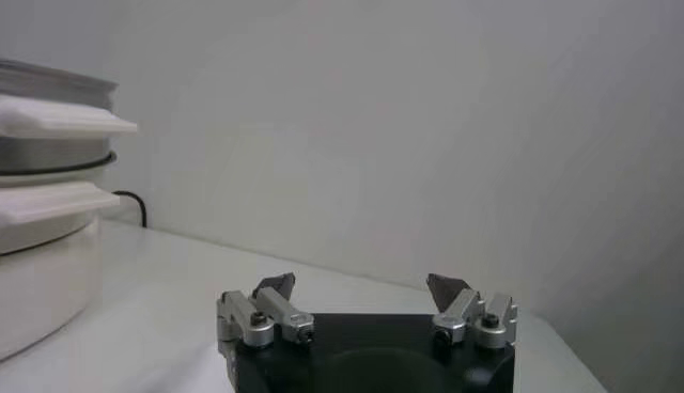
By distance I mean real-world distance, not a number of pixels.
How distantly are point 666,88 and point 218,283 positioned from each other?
0.61 metres

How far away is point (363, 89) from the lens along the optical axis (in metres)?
0.49

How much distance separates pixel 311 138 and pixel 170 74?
0.24m

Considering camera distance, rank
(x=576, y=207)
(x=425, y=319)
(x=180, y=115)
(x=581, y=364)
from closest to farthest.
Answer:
(x=425, y=319), (x=581, y=364), (x=576, y=207), (x=180, y=115)

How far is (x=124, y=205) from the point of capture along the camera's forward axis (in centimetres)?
58.1

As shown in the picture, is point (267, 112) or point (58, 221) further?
point (267, 112)

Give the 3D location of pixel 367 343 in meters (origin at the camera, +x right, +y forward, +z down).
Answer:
(0.009, 0.141, 0.059)

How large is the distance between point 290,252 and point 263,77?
0.27 metres

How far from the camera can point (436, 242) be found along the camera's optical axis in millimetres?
518

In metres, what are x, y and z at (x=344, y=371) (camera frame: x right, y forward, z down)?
(0.000, 0.124, 0.061)

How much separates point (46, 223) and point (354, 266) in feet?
1.24

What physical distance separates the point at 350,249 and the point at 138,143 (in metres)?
0.38

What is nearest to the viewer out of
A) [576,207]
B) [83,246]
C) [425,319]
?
[425,319]

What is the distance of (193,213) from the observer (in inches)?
22.35

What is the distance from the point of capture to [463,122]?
479 mm

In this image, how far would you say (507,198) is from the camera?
0.49 m

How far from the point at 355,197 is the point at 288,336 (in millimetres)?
387

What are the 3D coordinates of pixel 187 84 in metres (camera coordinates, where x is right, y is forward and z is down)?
(-0.242, 0.532, -0.173)

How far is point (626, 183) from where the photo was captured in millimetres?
463

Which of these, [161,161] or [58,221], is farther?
[161,161]

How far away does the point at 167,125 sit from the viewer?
0.55m

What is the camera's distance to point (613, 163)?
46.1 cm

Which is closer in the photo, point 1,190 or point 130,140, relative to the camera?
point 1,190
